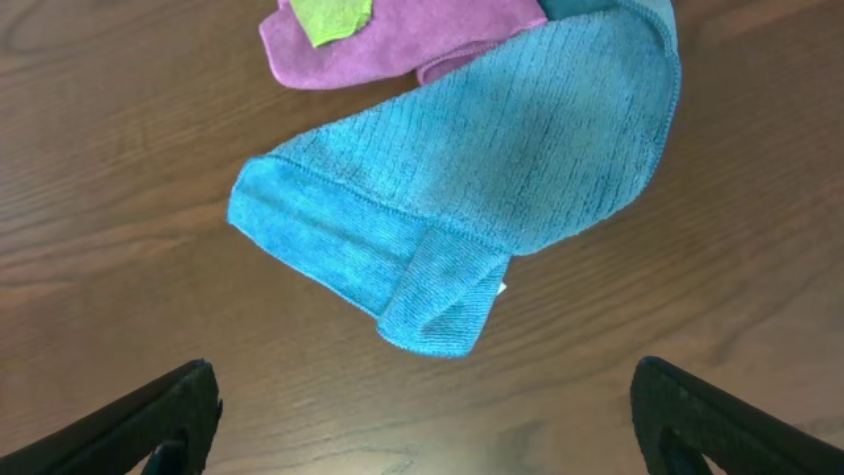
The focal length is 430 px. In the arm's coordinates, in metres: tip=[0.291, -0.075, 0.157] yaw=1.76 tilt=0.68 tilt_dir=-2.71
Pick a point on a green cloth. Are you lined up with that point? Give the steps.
Green cloth: pixel (338, 21)
Going straight down, the gripper lands at: (471, 357)
Error right in the picture ≈ -0.074 m
Error up in the picture ≈ 0.202 m
Picture right, in the arm's axes = (cos(yaw), sin(yaw)) = (cos(1.76), sin(1.76)) = (-0.188, 0.982)
Picture up, in the arm's axes = (-sin(yaw), cos(yaw)) = (-0.982, -0.188)
Move = error right × picture right + error up × picture up = -0.074 × (-0.188, 0.982) + 0.202 × (-0.982, -0.188) = (-0.184, -0.111) m
Goal = tip + move = (0.291, -0.075) + (-0.184, -0.111) = (0.107, -0.186) m
Length of the move = √((-0.184)² + (-0.111)²) = 0.215 m
Lined up (within 0.02 m)? 0.215 ≥ 0.02, so no
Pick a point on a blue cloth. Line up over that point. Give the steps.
Blue cloth: pixel (397, 203)
Going straight down, the gripper lands at: (471, 357)
Error right in the picture ≈ -0.044 m
Error up in the picture ≈ 0.094 m
Picture right, in the arm's axes = (cos(yaw), sin(yaw)) = (cos(1.76), sin(1.76)) = (-0.188, 0.982)
Picture up, in the arm's axes = (-sin(yaw), cos(yaw)) = (-0.982, -0.188)
Move = error right × picture right + error up × picture up = -0.044 × (-0.188, 0.982) + 0.094 × (-0.982, -0.188) = (-0.084, -0.061) m
Goal = tip + move = (0.291, -0.075) + (-0.084, -0.061) = (0.207, -0.136) m
Length of the move = √((-0.084)² + (-0.061)²) = 0.104 m
Lined up to begin with (within 0.02 m)? 0.104 ≥ 0.02, so no
